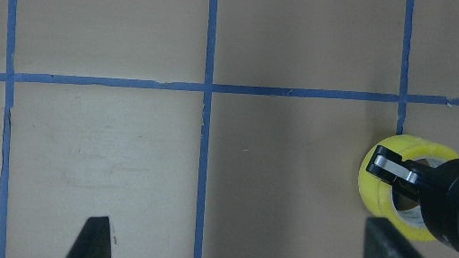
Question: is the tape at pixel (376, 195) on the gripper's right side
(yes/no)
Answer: yes

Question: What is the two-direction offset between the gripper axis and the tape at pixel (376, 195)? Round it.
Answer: 7 inches right; 4 inches down.

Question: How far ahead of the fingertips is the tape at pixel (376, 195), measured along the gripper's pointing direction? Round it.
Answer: Approximately 12 inches.

